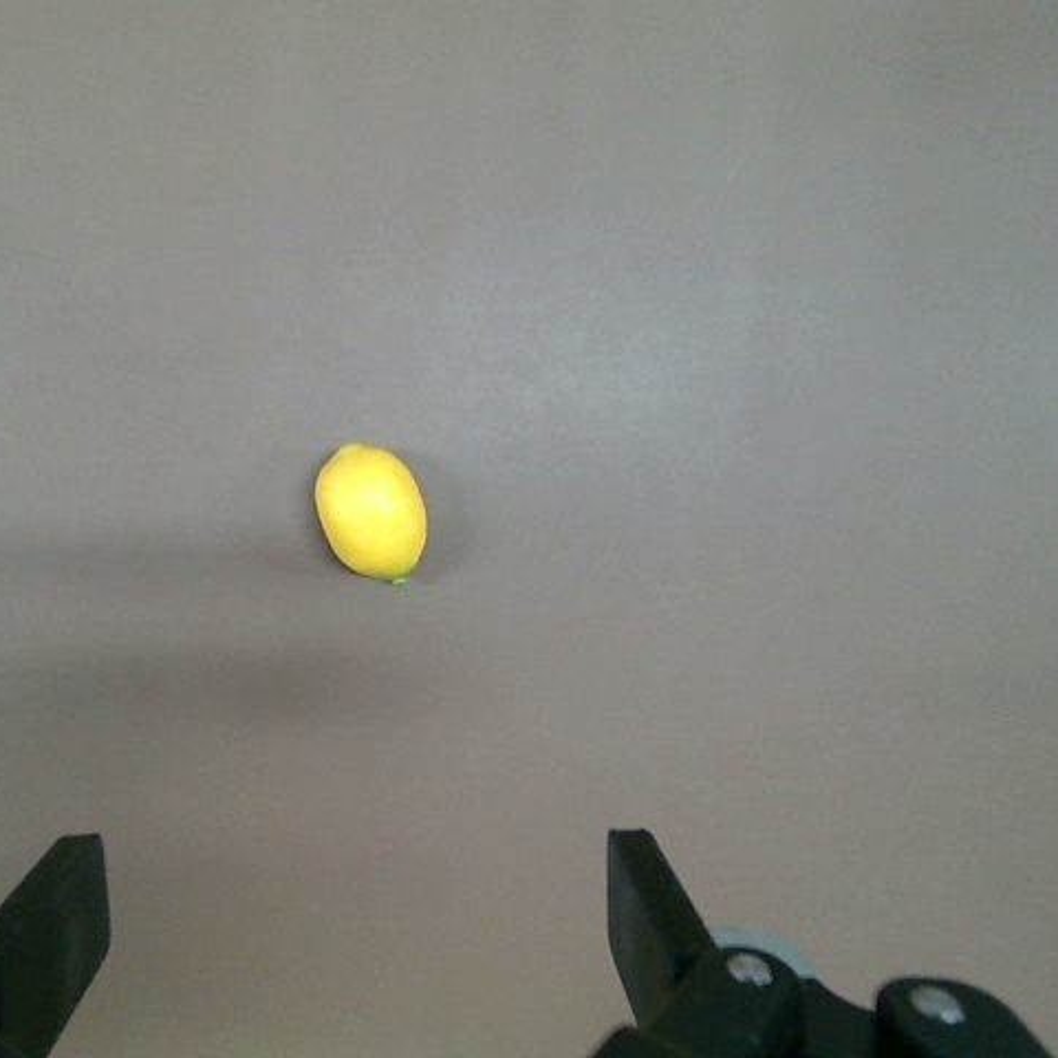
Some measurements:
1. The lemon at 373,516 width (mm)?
65 millimetres
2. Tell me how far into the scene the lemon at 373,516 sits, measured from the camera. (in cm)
50.1 centimetres
